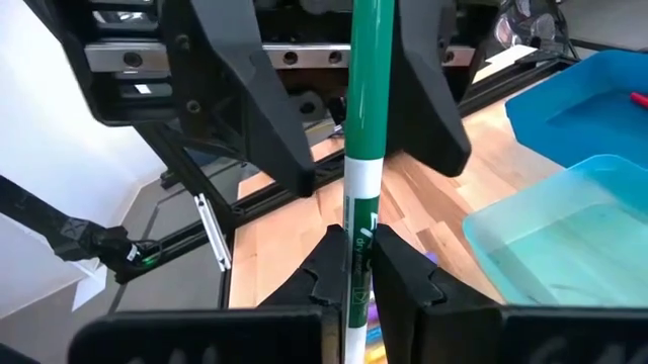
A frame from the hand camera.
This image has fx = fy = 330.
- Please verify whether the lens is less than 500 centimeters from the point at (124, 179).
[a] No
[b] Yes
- [b] Yes
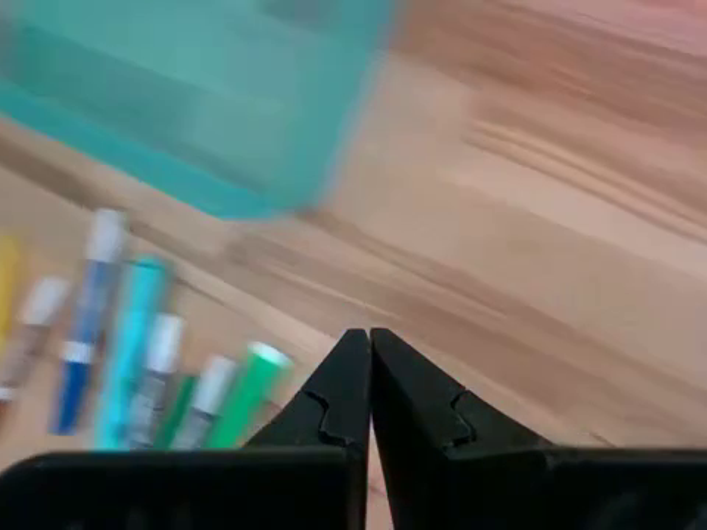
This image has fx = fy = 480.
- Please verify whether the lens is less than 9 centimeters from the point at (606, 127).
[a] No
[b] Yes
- [a] No
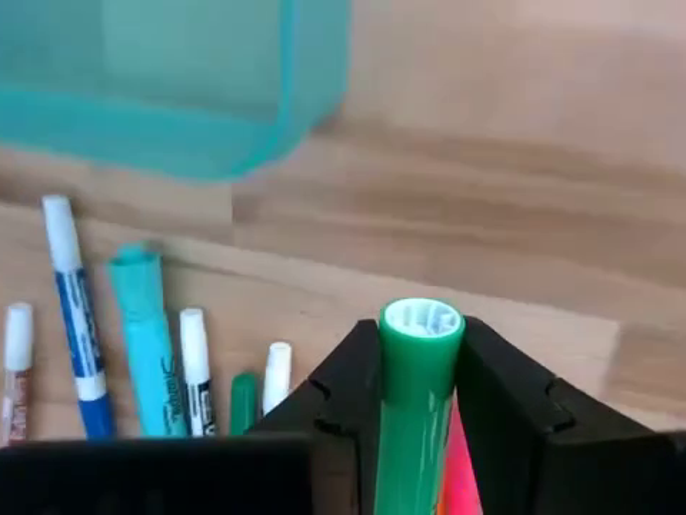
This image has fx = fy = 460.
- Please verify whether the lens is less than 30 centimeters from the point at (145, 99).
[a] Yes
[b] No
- [a] Yes
